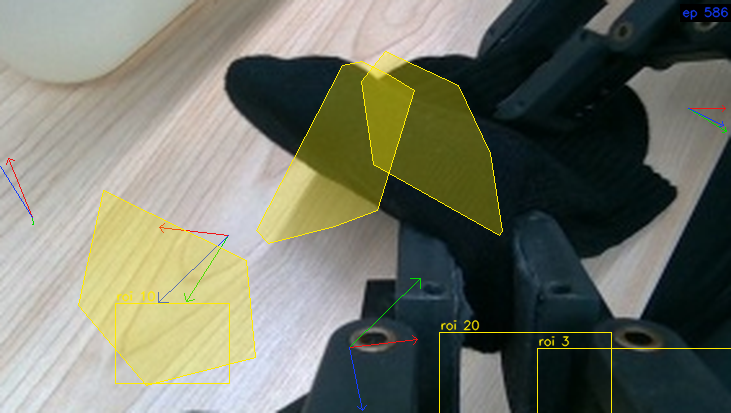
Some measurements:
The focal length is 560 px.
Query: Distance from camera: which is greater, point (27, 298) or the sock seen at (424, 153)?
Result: point (27, 298)
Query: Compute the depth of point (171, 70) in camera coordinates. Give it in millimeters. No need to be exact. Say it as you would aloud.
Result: two hundred ten millimetres
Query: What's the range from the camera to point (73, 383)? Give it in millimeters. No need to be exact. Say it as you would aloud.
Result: one hundred seventy-one millimetres
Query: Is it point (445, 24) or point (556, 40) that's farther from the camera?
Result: point (445, 24)
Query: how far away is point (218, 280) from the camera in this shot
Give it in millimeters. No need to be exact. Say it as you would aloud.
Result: one hundred eighty-one millimetres
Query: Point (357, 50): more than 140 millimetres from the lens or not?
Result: yes
